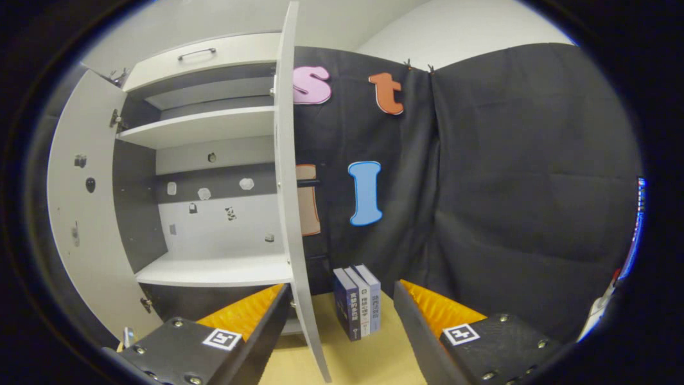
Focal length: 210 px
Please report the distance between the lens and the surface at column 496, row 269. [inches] 24.4 inches
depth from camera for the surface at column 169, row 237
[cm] 52.8 centimeters
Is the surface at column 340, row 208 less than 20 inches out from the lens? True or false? false
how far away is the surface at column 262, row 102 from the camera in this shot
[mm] 644 millimeters
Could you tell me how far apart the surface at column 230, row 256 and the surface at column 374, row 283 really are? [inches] 19.9 inches
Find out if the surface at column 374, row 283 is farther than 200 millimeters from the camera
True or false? true
